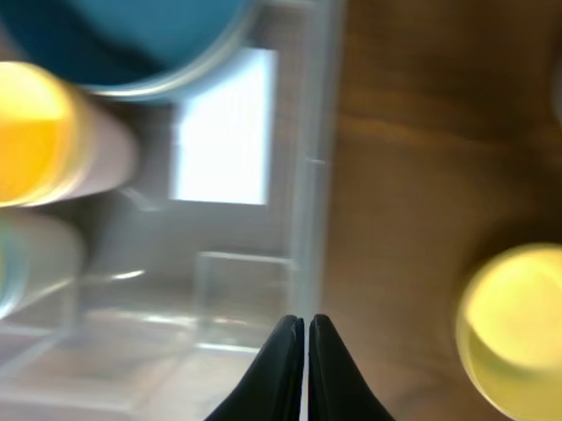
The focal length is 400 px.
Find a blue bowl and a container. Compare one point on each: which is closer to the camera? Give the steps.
Blue bowl: at (130, 39), depth ≈ 29.1 cm
Container: at (25, 148), depth ≈ 23.5 cm
Comparison: 23.5 < 29.1
Answer: container
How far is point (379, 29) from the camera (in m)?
0.318
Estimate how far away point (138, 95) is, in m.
0.234
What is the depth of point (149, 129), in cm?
31.5
